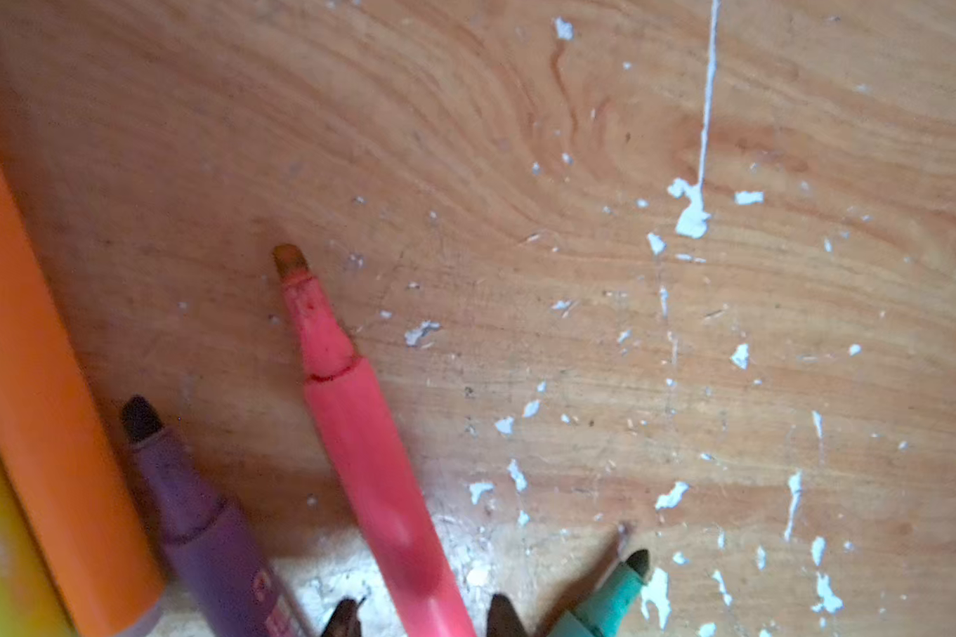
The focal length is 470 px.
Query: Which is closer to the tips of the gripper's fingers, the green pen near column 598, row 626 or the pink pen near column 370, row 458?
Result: pink pen
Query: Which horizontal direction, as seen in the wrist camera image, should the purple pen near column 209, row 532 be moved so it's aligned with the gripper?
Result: right
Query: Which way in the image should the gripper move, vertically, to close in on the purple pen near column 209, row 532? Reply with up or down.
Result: up
